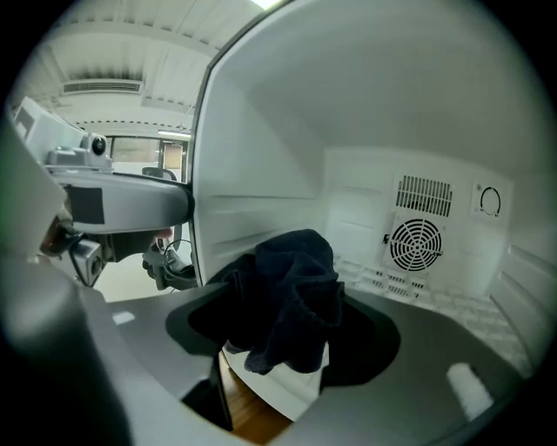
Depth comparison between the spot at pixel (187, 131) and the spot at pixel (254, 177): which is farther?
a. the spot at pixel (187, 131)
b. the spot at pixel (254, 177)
a

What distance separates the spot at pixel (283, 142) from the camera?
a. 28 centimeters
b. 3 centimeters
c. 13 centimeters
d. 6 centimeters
c

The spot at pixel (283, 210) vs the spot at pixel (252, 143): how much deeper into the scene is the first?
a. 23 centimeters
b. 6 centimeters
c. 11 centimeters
b

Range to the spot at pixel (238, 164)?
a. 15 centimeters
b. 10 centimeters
b

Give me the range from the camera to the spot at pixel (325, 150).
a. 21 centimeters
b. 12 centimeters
a

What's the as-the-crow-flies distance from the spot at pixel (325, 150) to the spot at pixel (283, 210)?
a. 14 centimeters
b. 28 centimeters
a

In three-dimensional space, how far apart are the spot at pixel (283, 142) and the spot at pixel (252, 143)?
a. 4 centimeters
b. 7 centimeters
a

